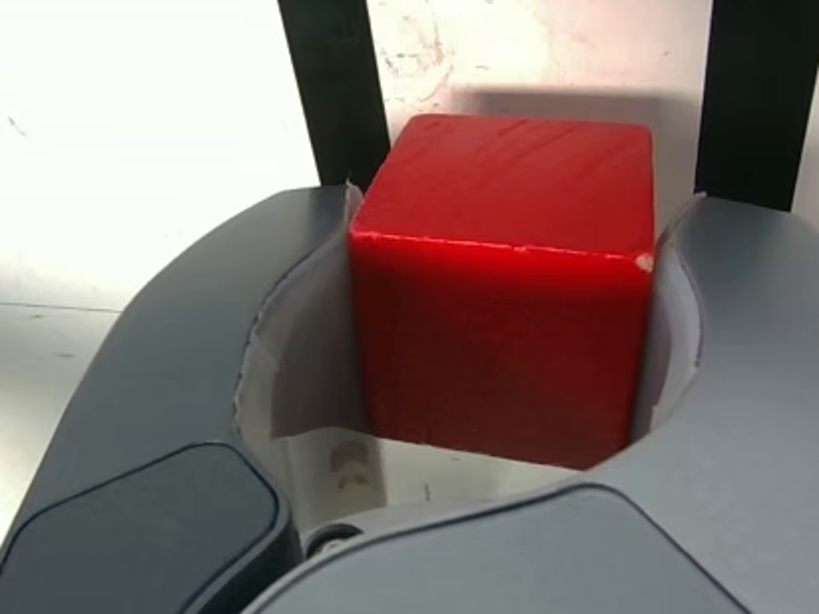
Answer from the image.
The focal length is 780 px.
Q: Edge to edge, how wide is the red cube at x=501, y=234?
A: About 4.0 cm
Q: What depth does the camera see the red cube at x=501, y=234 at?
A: About 10.7 cm
